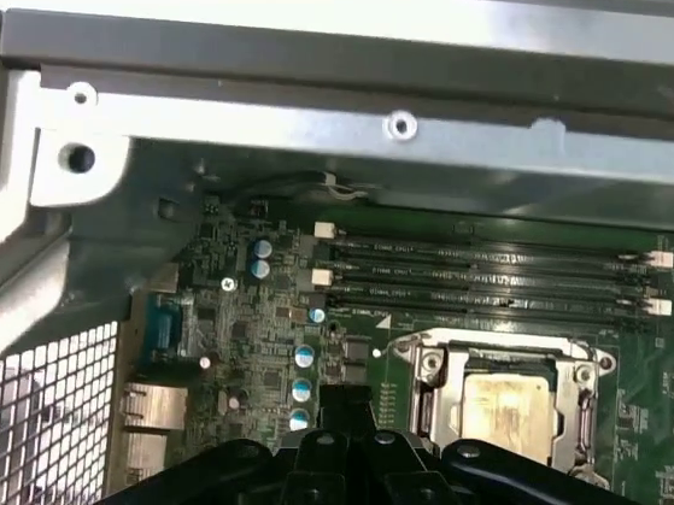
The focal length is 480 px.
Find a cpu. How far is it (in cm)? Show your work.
Position in the image: (508, 407)
Endpoints: (462, 412), (553, 421)
Size in the image = sqrt((553 - 462)^2 + (421 - 412)^2) = 91 px
Physical size: about 4.1 cm
Distance from the camera = focal length * physical size / size in the image = 480 * 4.1 / 91 = 21.6 cm
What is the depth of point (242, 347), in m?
0.218
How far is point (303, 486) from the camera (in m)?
0.090
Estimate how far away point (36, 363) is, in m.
0.129
